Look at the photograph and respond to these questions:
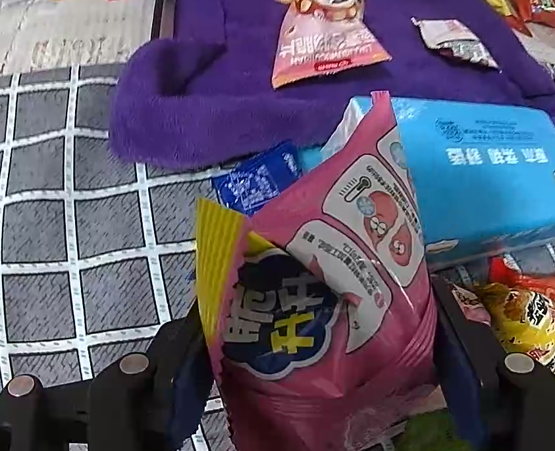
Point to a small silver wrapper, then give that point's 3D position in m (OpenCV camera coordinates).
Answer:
(455, 44), at (0.156, -0.159, 0.307)

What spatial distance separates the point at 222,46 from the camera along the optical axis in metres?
0.265

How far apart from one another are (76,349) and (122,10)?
0.259 m

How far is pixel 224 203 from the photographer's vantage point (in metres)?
0.205

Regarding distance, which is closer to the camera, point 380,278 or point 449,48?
point 380,278

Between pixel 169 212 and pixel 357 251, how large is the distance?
142 mm

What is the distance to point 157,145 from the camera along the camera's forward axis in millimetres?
205

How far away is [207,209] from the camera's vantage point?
0.084 metres

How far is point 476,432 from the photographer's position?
6.5cm

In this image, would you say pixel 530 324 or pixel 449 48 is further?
pixel 449 48

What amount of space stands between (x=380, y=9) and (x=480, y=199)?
0.816 ft

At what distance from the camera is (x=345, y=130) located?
0.209m

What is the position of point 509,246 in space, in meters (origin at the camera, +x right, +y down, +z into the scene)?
(0.134, 0.015, 0.208)

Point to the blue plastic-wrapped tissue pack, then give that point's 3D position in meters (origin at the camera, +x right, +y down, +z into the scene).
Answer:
(484, 172), at (0.104, -0.025, 0.184)

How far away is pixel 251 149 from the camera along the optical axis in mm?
218

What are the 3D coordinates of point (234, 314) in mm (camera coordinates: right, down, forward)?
(-10, 20, 89)

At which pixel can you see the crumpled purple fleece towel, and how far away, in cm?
(228, 67), 26.0 cm

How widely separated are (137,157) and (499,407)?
0.203 metres

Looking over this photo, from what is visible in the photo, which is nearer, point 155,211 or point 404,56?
point 155,211

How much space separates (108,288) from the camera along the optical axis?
182 mm
